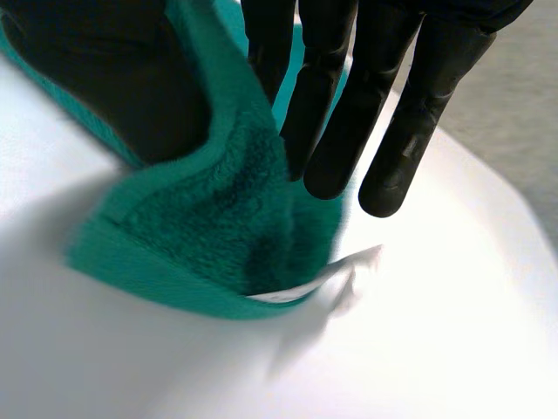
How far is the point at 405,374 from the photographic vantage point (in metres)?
0.154

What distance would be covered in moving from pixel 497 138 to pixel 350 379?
2.012 feet

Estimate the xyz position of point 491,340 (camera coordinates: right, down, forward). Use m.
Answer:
(0.133, 0.083, 0.210)

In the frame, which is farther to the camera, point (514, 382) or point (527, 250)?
point (527, 250)

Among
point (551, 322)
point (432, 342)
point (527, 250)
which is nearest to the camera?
point (432, 342)

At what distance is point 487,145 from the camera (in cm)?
60.8

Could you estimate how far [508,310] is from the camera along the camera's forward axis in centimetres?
25.1

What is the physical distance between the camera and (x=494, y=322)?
0.746ft

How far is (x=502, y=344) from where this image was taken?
215mm

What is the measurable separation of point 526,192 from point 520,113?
5.79 inches

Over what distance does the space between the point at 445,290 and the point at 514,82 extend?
504 mm

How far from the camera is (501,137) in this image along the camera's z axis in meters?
0.594

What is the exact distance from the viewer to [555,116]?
0.553m

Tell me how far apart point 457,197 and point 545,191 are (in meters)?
0.381

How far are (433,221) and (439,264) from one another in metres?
0.054

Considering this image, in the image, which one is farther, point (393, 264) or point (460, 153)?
point (460, 153)

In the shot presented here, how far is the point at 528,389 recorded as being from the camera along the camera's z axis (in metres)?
0.197

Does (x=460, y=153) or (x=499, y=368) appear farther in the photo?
(x=460, y=153)

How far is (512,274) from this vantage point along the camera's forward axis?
305 millimetres

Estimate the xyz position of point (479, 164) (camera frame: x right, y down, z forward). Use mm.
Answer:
(339, -70, 566)

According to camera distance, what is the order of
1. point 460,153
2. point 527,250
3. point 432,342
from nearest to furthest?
point 432,342, point 527,250, point 460,153

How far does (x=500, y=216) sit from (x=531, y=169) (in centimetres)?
26.4

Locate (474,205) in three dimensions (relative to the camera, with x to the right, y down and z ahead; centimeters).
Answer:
(22.1, -0.1, 38.0)
